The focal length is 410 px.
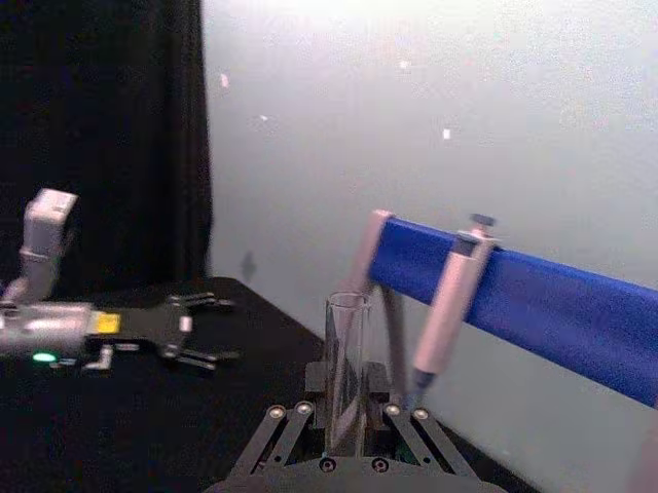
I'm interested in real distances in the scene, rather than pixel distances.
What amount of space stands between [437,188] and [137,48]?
791mm

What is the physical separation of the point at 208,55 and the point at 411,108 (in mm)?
657

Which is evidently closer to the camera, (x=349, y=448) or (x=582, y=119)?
(x=349, y=448)

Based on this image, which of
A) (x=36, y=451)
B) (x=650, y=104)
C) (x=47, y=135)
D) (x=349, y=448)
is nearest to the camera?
(x=349, y=448)

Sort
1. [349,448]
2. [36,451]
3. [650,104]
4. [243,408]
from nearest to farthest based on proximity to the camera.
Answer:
[349,448]
[650,104]
[36,451]
[243,408]

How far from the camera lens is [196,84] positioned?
97.1 cm

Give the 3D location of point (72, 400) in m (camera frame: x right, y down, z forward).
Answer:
(-0.322, 0.194, 0.507)

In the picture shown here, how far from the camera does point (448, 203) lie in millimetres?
486

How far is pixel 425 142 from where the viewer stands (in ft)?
1.650

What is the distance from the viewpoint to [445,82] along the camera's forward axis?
0.469 m

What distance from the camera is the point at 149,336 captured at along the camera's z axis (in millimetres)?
415

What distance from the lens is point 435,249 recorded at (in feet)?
1.231

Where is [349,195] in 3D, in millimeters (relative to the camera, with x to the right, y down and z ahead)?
(34, -79, 626)

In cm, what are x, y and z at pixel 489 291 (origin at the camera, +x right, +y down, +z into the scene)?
(13.2, 3.6, 32.8)

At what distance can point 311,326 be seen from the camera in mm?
749

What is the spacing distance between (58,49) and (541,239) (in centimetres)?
96.3

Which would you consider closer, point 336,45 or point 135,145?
point 336,45

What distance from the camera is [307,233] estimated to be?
28.43 inches

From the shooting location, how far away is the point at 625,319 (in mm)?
256

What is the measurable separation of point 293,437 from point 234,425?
41.1 centimetres

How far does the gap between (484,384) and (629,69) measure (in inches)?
13.59

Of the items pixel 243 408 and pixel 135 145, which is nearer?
pixel 243 408

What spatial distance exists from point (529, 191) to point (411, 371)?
28.5 cm
